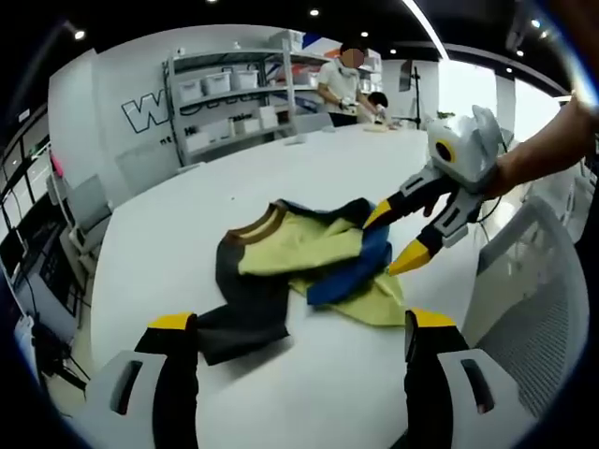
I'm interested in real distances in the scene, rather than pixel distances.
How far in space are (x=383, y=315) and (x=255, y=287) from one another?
0.577 feet

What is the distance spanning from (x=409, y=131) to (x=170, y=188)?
1838mm

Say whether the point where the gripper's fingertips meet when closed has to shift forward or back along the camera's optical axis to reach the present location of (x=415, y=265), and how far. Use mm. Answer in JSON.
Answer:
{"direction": "forward", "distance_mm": 53}

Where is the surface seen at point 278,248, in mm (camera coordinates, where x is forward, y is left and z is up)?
(322, 40, -39)

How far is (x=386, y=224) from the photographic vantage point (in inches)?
9.42

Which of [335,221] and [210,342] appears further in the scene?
[335,221]

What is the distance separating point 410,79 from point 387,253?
2.014 metres

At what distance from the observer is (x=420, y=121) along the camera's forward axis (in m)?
1.740

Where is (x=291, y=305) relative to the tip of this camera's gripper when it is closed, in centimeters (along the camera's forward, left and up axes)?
(13.0, 1.3, -5.9)

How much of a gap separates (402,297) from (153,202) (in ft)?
2.800

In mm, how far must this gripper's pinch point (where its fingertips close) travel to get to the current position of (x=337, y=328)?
130

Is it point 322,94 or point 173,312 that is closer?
point 173,312

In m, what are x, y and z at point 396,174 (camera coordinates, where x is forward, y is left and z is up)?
(0.601, -0.313, 0.167)

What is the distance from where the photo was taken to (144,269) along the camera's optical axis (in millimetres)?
320

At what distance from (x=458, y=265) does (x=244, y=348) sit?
34.9cm

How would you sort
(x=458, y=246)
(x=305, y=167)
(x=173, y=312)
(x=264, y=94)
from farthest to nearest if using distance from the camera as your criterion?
(x=264, y=94)
(x=305, y=167)
(x=458, y=246)
(x=173, y=312)

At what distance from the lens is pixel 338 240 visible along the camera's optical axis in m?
0.295

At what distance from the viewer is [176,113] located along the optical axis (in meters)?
1.457

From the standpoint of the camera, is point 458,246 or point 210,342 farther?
point 458,246

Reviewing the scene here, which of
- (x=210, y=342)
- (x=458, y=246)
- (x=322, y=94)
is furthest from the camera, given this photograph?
(x=322, y=94)

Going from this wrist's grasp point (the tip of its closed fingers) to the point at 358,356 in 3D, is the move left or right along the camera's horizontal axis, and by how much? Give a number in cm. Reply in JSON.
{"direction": "right", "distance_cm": 6.6}

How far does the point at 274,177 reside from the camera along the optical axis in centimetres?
65.5

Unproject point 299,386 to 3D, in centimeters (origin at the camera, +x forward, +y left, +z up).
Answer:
(16.1, 0.4, -17.4)

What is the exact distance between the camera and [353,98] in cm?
163.4

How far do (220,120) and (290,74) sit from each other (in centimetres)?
116.1

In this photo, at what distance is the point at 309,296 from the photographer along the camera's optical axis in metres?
0.244

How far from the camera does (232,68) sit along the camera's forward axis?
6.934ft
